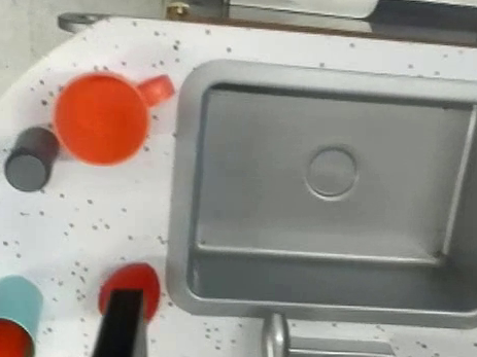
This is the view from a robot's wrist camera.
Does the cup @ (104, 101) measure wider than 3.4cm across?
Yes
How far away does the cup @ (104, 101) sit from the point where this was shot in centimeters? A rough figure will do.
About 45cm
